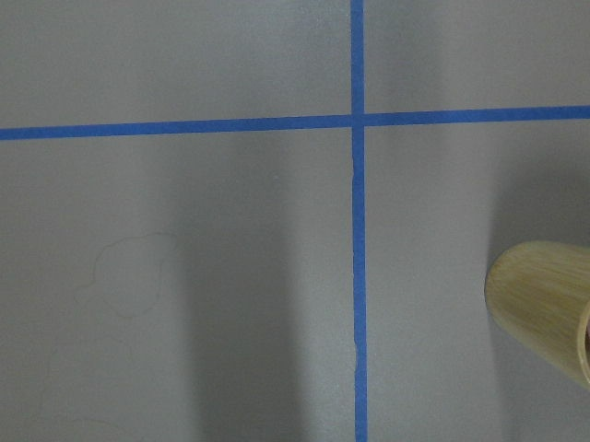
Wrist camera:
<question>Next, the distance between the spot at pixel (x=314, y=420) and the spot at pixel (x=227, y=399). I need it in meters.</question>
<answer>~0.076 m</answer>
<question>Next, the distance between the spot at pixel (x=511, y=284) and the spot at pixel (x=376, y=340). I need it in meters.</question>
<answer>~0.112 m</answer>
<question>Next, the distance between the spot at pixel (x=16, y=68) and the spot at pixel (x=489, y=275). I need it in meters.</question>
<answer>~0.432 m</answer>
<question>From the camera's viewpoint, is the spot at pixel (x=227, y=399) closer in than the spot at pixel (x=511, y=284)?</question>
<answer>No</answer>
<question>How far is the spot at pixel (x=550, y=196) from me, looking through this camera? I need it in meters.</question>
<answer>~0.331 m</answer>
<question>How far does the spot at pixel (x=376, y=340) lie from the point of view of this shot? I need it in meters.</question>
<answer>~0.348 m</answer>
